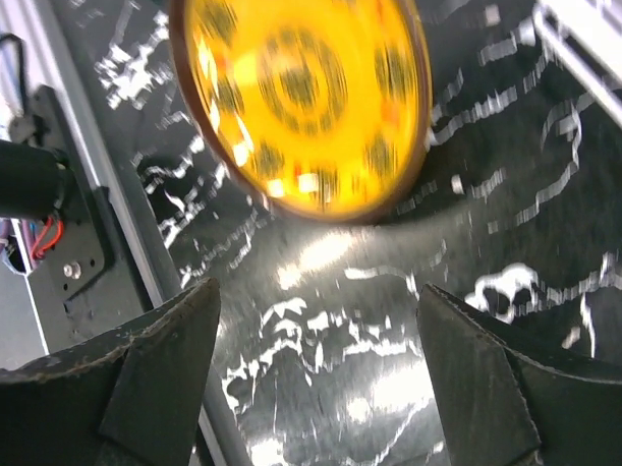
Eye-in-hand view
Looking at the point at (92, 417) and the point at (137, 191), what sits nearer the lens is the point at (92, 417).
From the viewpoint of this photo, the plate @ (300, 93) is 20.1 centimetres away.
The point at (394, 299) appears at a camera distance of 21.9 centimetres.
Looking at the point at (286, 170) and the point at (101, 59), what sits nearer the lens is the point at (286, 170).
Between the point at (222, 456) and the point at (604, 216), the one more in the foreground is the point at (604, 216).
The estimated distance from the point at (92, 417) to the plate @ (300, 93) is 17.0 centimetres.
